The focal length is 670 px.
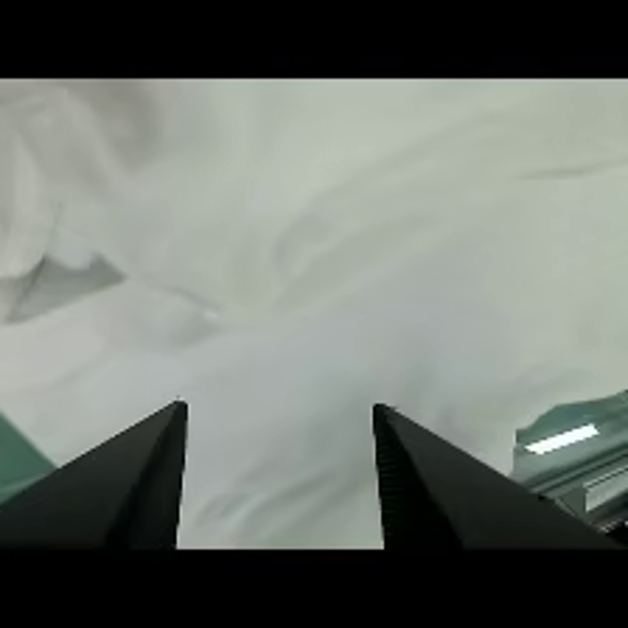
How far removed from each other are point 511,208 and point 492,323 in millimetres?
70

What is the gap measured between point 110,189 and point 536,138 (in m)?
0.163

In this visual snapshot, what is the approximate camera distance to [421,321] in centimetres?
29.8

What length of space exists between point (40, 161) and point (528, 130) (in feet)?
0.572

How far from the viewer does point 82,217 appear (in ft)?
0.618

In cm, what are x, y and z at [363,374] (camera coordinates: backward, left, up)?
(-30.2, -3.1, -2.2)

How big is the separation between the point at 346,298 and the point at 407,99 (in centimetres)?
8.0

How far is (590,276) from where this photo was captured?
1.124 feet

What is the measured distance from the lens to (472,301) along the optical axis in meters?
0.307

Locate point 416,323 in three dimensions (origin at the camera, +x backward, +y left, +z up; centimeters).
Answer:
(-29.7, -5.4, 0.0)

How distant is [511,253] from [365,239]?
0.281ft

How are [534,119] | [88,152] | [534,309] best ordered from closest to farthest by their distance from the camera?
[88,152], [534,119], [534,309]

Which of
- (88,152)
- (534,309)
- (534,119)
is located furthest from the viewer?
(534,309)

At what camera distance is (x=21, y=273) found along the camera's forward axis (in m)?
0.191

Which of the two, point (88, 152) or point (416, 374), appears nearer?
point (88, 152)

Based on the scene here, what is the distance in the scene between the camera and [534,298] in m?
0.330

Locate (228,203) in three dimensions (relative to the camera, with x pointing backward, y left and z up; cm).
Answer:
(-20.8, 2.0, 3.8)

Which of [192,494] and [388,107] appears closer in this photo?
[388,107]

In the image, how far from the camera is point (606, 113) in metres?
0.267

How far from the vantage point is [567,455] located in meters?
0.492

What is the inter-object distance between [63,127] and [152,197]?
3.3 centimetres

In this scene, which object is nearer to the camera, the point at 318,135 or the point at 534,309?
the point at 318,135

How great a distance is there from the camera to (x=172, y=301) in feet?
0.733
